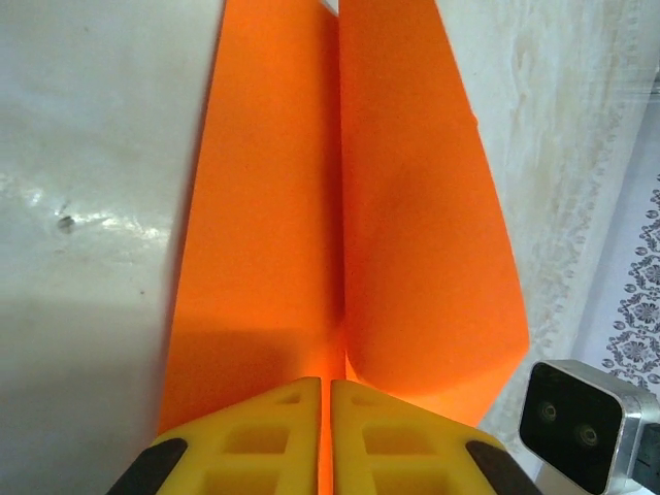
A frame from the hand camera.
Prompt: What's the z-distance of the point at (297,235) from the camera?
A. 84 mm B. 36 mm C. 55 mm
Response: A

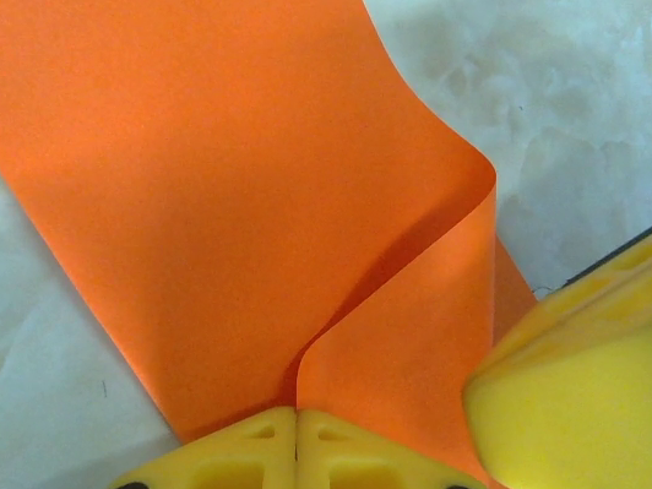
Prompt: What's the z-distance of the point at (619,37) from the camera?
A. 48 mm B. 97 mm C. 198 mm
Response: C

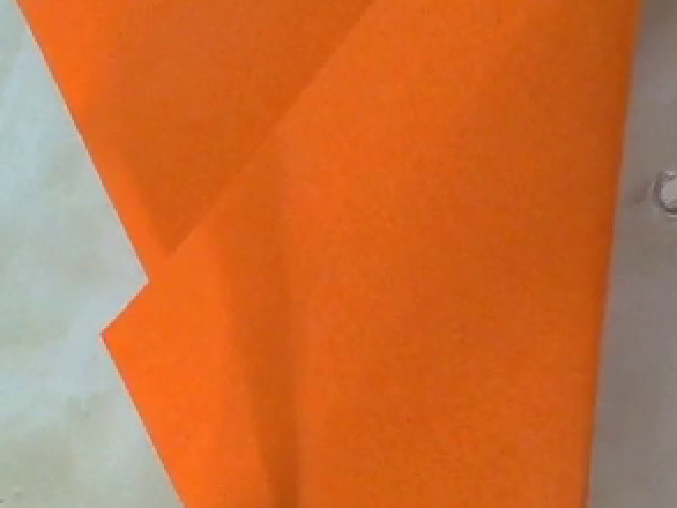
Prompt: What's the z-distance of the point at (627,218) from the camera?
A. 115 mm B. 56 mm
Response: A

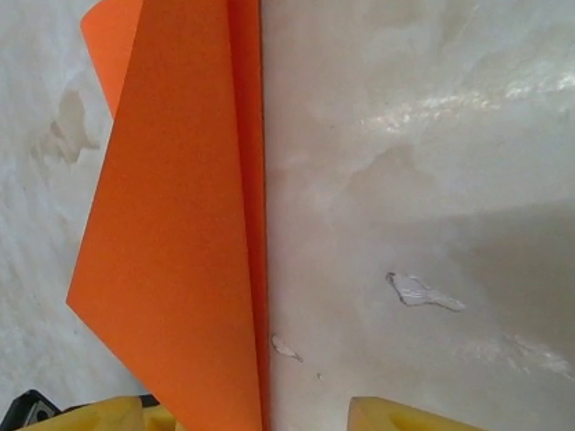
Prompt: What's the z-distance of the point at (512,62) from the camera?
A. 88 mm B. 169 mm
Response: A

